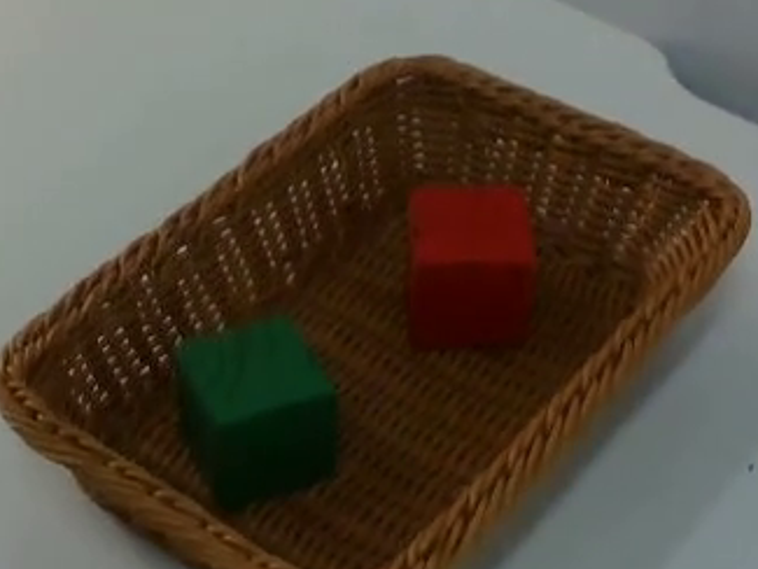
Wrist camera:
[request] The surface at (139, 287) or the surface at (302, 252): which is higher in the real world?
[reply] The surface at (139, 287).
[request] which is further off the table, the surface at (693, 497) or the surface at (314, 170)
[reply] The surface at (314, 170).
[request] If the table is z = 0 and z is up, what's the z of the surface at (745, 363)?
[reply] 0.000m.
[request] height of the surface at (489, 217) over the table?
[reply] 0.064m.
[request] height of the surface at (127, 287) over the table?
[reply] 0.059m.
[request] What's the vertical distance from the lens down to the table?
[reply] 0.441m.
